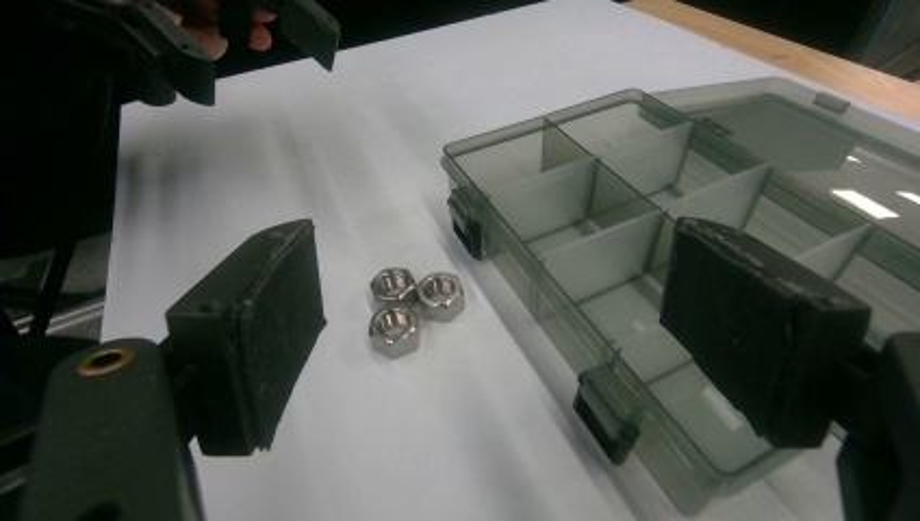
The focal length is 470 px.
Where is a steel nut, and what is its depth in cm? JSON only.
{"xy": [393, 291], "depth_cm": 22.4}
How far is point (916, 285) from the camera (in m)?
0.185
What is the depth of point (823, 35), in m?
1.202
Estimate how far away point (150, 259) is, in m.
0.272
